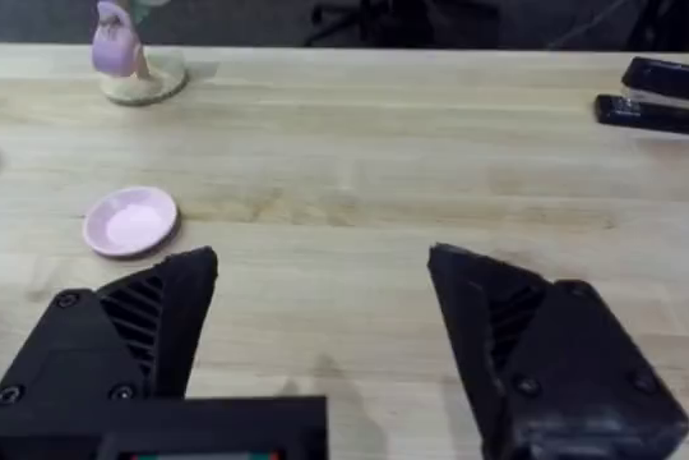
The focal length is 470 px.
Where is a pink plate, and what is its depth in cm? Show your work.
Location: (130, 219)
Edges: (87, 242), (172, 200)
Apparent span = sqrt((172 - 87)^2 + (242 - 200)^2) = 95 px
Real span ≈ 7.8 cm
Distance = focal length * real span / apparent span = 470 * 7.8 / 95 = 38.6 cm
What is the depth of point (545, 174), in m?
0.448
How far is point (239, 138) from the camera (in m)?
0.497
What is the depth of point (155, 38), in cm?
249.8
